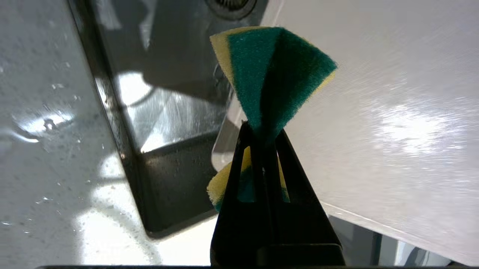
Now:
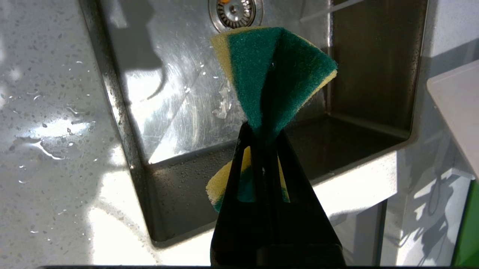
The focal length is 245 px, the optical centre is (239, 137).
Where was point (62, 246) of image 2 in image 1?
[43, 238]
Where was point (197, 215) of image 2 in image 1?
[194, 203]
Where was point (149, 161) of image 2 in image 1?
[142, 150]
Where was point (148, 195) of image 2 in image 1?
[141, 184]
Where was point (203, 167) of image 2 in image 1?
[199, 155]
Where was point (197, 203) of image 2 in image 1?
[194, 191]
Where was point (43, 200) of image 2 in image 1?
[19, 186]
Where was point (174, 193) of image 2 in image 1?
[169, 182]
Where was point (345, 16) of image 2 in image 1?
out of view
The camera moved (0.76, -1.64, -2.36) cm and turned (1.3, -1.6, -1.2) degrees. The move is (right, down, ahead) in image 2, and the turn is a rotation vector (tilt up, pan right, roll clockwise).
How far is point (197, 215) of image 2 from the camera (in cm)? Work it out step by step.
Match in image 1: (194, 203)
Lens distortion: small
Corrected for the turn = (194, 203) rotated by (-1.3, 1.6, 1.2) degrees = (199, 208)
Disparity in y = 208 - 215 = -7 px, too small to triangulate
Estimated depth ~ 33.1 cm
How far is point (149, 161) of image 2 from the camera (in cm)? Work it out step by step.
Match in image 1: (142, 150)
Lens distortion: small
Corrected for the turn = (142, 150) rotated by (-1.3, 1.6, 1.2) degrees = (149, 153)
Disparity in y = 153 - 161 = -8 px, too small to triangulate
Estimated depth ~ 46.1 cm
